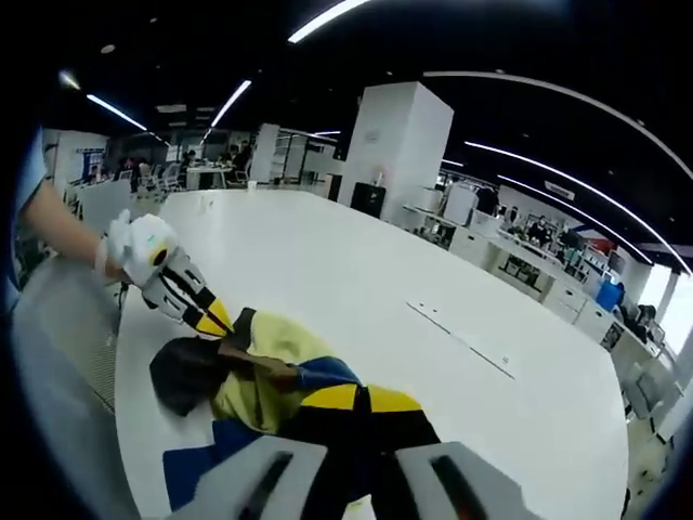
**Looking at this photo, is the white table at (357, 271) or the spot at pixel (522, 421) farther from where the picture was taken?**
white table at (357, 271)

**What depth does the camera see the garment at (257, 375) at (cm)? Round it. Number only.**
18

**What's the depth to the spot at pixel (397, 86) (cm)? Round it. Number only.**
224

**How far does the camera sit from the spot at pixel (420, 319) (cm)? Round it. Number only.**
45

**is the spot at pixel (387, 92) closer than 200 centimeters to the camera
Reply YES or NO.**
NO.

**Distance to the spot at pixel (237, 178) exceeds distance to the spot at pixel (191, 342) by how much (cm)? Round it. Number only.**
414

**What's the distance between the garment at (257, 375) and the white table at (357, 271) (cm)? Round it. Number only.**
44

